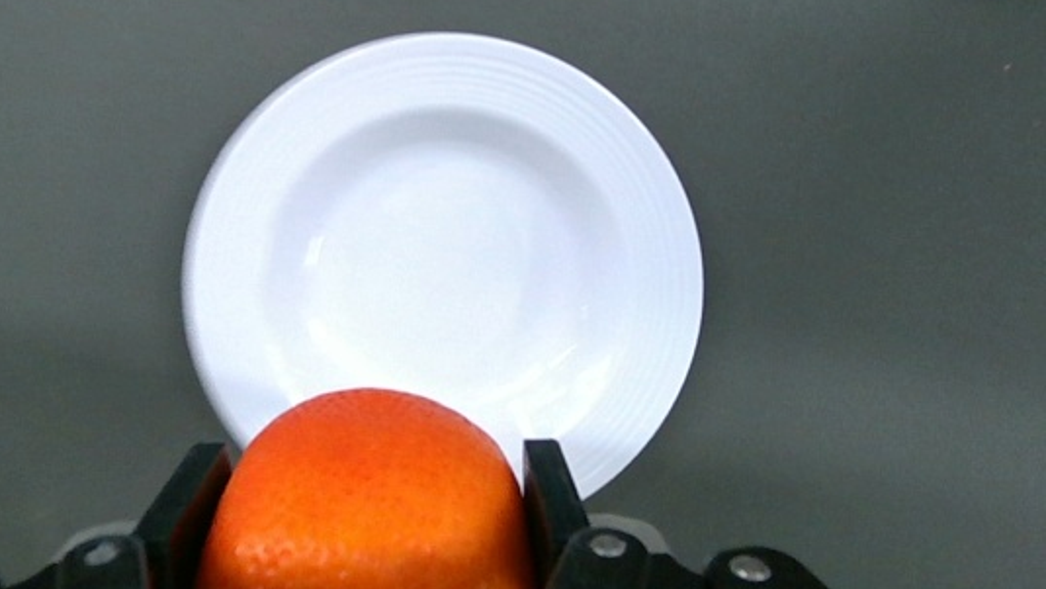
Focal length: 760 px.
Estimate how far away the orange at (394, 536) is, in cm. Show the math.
Real size ≈ 5.6 cm
Endpoints: (210, 536), (526, 536)
Size in the image = 526 − 210 = 316 px
Distance = focal length × real size ÷ size in the image = 760 × 5.6 ÷ 316 = 13.5 cm
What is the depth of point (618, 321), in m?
0.344
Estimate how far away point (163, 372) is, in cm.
37.4
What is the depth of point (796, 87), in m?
0.351
